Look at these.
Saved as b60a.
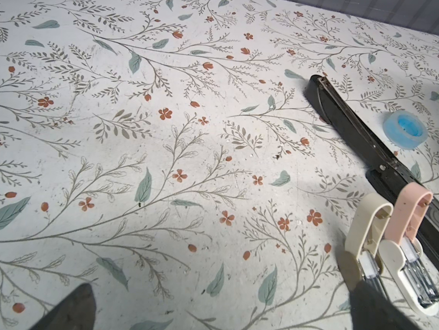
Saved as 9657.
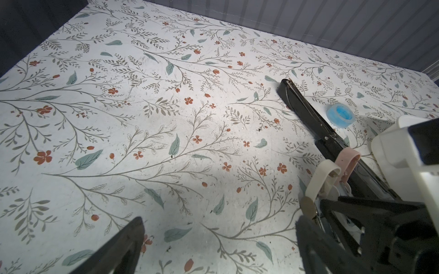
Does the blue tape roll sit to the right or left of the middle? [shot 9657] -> right
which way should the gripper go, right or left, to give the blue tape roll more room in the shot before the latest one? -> left
